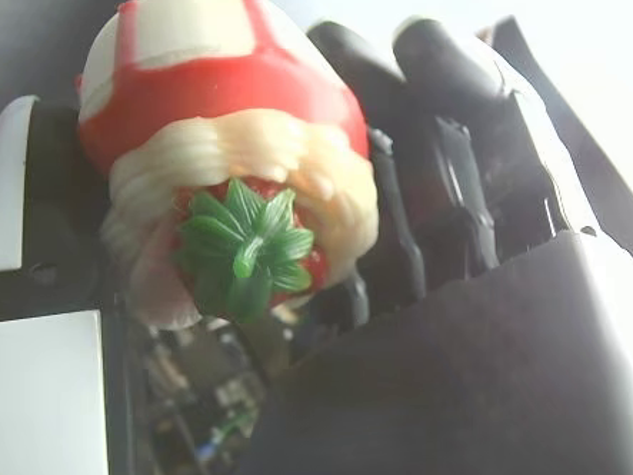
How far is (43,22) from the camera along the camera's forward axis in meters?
0.335

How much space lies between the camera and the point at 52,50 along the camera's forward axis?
362 mm

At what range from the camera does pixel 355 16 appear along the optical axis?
23.3cm

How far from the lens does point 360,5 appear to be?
0.761 ft

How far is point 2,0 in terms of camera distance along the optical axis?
0.305 metres

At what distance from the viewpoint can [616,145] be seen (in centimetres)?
50.4

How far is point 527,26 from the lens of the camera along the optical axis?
51.6 cm

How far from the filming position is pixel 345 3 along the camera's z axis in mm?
234

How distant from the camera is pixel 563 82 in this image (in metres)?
0.519
